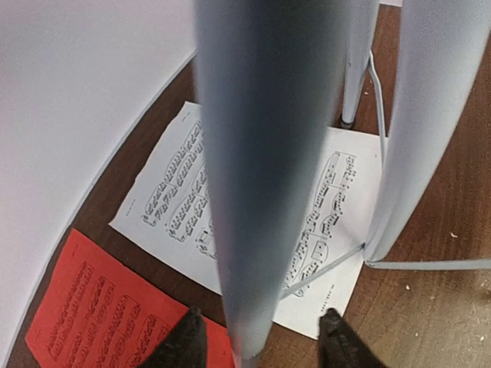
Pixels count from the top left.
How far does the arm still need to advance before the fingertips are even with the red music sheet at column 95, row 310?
About 0.12m

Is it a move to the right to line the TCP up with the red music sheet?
No

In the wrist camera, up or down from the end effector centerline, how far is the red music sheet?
Down 0.17m

